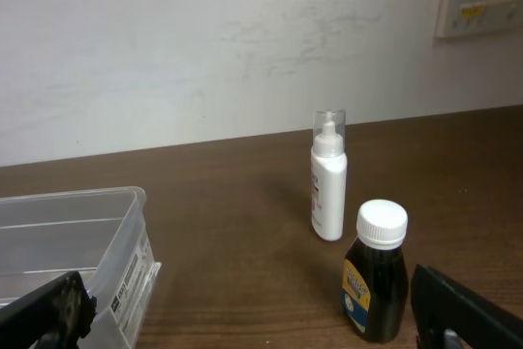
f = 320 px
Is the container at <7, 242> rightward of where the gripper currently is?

No

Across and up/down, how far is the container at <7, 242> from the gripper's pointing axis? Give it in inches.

Left: 9.9 in, then down: 5.5 in

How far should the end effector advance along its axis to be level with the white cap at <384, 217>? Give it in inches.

4.0 in

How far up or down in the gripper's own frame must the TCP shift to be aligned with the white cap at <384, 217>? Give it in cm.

Down: 3.9 cm

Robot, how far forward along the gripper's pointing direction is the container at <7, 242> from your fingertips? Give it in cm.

20.6 cm

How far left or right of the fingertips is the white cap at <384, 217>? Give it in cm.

Right: 9.5 cm

